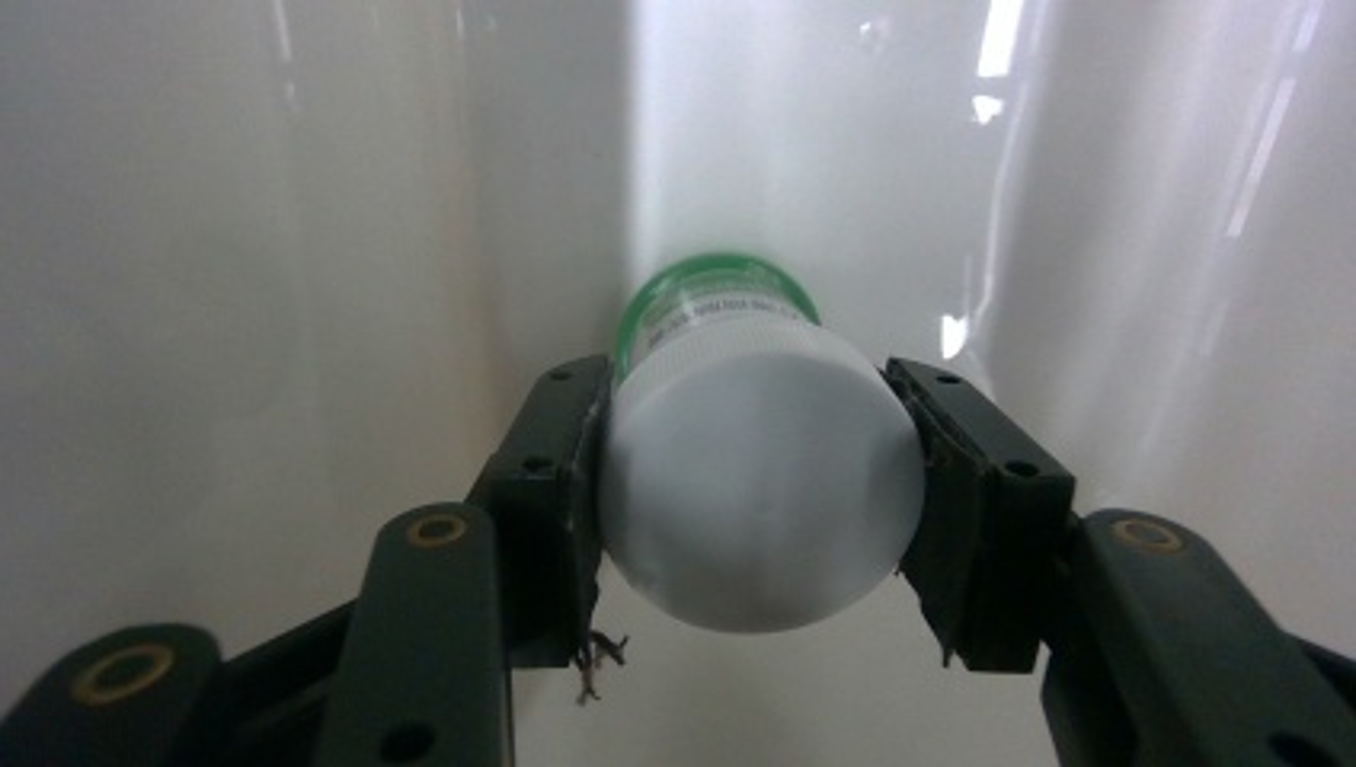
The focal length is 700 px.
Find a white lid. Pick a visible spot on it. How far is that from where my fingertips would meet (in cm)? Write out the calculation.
Where the fingertips would meet: pixel (731, 423), depth: about 11.2 cm
White lid: pixel (759, 503), depth: about 8.2 cm
Forward = object depth - fingertip depth = 8.2 - 11.2 = -3.0 cm
Right of the fingertips: about 0.1 cm
Down from the fingertips: about 0.8 cm
Distance = sqrt(forward^2 + right^2 + down^2) = sqrt((-3.0)^2 + 0.1^2 + 0.8^2) = 3.1 cm
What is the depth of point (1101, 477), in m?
0.166
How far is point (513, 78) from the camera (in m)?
0.129
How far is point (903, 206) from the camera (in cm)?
13.9
